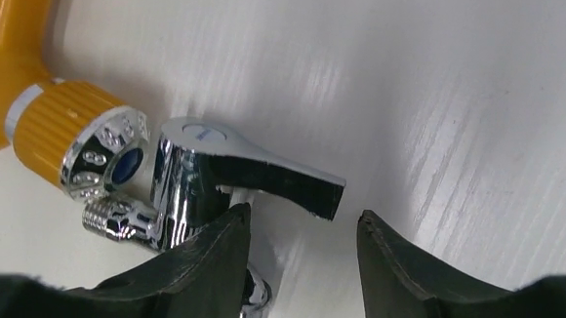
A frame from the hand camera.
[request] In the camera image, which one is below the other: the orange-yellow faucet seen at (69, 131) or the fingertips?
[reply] The fingertips
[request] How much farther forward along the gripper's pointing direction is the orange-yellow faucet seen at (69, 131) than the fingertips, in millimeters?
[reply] About 5 mm
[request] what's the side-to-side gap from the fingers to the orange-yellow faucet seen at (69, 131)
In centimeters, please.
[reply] 7.4 cm left
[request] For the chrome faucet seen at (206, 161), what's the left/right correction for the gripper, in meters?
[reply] 0.030 m left
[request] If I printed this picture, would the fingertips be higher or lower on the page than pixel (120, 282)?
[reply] Higher
